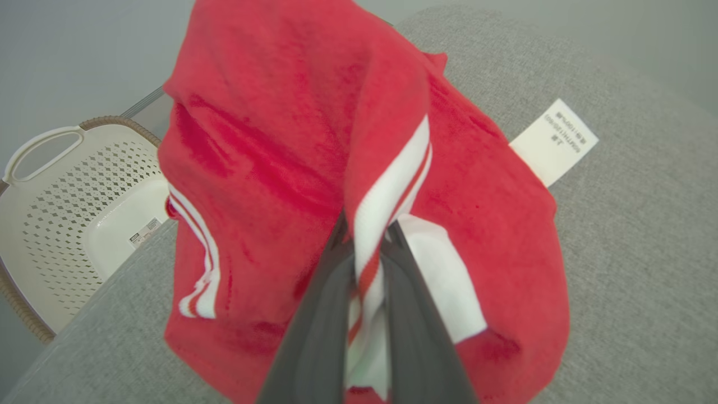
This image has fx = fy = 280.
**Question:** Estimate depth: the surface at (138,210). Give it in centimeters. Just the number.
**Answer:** 50.5

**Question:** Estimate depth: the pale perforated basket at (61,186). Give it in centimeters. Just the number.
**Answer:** 41.6

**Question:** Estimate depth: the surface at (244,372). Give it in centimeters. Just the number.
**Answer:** 10.2

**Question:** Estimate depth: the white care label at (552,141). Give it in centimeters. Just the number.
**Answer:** 11.3

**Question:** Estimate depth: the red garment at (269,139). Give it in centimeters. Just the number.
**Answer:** 12.9

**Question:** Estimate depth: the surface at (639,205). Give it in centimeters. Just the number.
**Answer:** 14.1

